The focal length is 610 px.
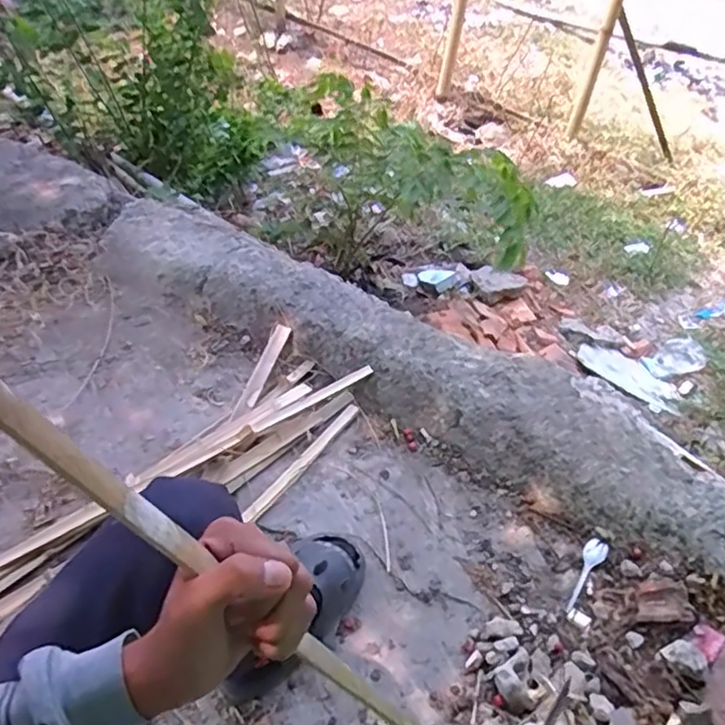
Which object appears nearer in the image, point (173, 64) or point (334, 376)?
point (334, 376)

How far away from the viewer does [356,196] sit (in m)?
1.865

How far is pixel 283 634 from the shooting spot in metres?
0.345

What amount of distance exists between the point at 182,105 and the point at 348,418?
5.488 feet

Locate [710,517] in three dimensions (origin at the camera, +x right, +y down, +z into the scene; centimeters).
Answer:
(63.1, 28.1, 111.3)

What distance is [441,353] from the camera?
4.393ft

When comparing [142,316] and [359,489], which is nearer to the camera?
[359,489]

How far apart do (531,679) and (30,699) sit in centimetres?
79.5

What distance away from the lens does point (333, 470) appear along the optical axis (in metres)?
1.190

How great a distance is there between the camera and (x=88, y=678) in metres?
0.349

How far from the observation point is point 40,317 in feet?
4.509

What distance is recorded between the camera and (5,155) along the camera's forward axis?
1776mm

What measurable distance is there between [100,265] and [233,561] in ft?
4.564

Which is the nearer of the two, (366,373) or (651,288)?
(366,373)

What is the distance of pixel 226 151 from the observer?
2539 millimetres

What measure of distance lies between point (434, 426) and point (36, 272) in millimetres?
1050

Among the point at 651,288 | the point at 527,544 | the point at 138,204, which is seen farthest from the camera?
the point at 651,288

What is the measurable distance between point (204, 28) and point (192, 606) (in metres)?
2.236

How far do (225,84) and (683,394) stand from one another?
7.157 feet

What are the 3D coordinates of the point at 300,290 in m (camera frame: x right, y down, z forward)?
(-0.146, -0.169, 1.439)

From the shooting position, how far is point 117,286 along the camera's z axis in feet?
4.907

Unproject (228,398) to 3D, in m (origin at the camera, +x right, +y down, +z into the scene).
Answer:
(-0.279, 0.076, 1.281)

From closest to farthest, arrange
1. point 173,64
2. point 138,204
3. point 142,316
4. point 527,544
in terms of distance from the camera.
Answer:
point 527,544 → point 142,316 → point 138,204 → point 173,64
